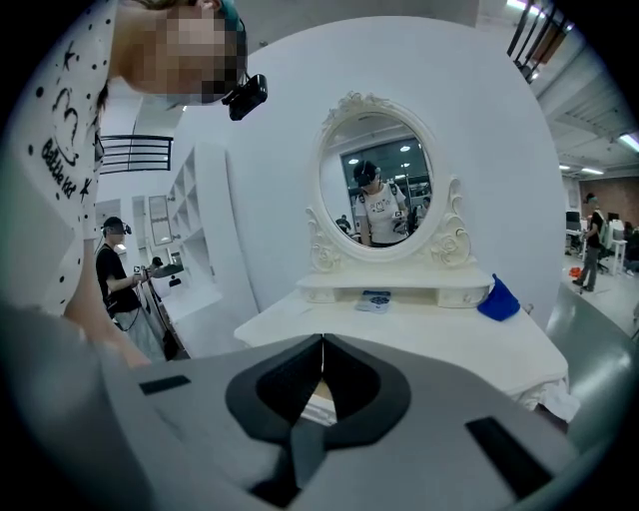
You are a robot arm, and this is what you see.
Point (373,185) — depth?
Approx. 54.4 centimeters.
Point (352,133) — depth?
Approx. 51.0 centimeters.
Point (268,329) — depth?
Approx. 49.5 centimeters.
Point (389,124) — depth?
Approx. 43.6 centimeters.
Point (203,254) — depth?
Approx. 134.5 centimeters.
